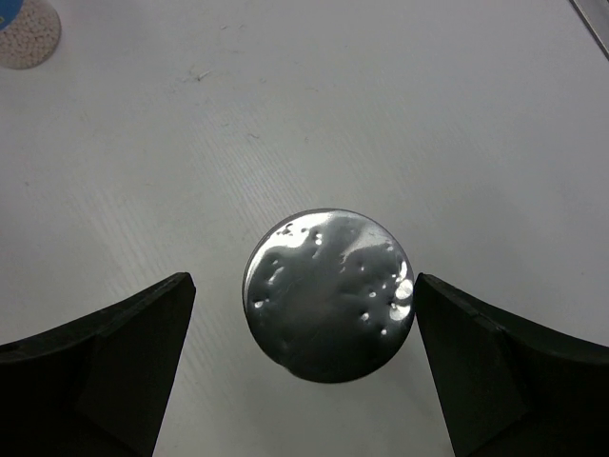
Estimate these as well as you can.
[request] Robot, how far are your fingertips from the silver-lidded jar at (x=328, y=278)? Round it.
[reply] The silver-lidded jar at (x=328, y=278) sits 3 centimeters from the gripper's fingertips.
